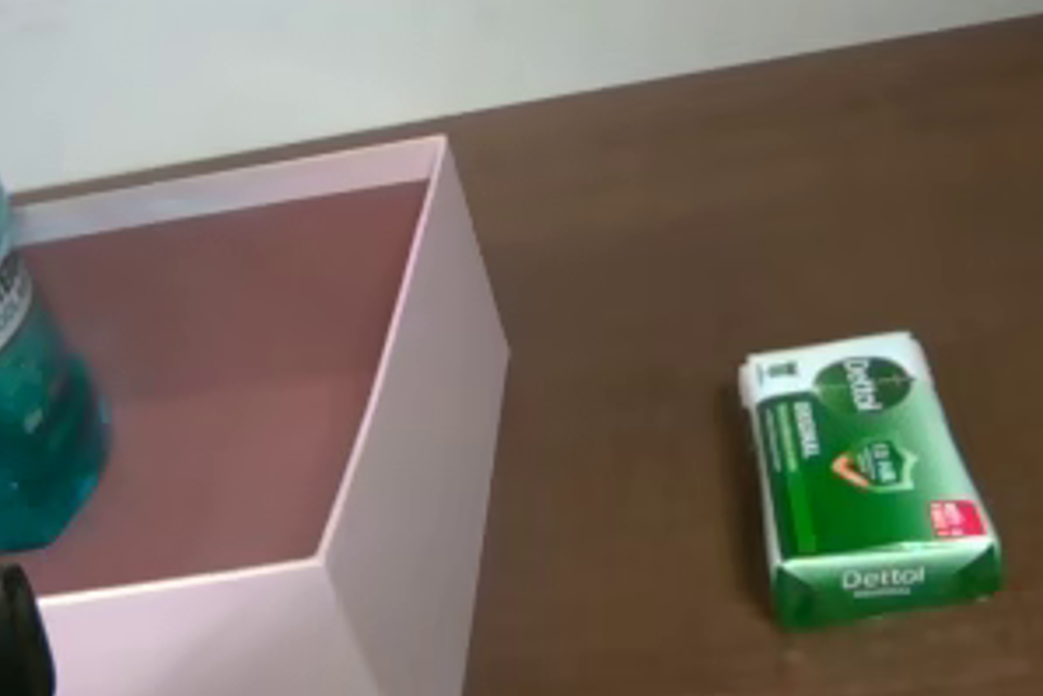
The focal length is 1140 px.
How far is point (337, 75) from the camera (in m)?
0.640
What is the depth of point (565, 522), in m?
0.346
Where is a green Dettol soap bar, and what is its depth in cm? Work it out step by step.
Position in the image: (876, 522)
Edges: (763, 494), (960, 461)
Size in pixels = √((960 − 763)² + (494 − 461)²) = 200 px
Real size ≈ 5.3 cm
Depth = focal length × real size ÷ size in pixels = 1140 × 5.3 ÷ 200 = 30.2 cm
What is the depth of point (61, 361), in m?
0.387
